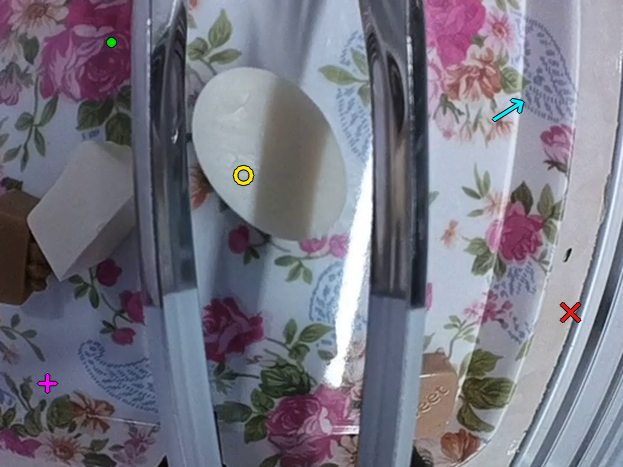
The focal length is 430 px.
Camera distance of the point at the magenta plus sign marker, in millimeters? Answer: 104
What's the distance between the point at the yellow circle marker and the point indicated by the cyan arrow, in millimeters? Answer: 84
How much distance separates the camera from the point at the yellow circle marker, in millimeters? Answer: 85
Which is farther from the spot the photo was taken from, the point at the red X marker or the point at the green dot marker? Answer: point at the red X marker
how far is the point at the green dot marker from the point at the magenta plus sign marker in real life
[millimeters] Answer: 98
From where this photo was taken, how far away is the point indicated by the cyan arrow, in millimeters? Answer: 111
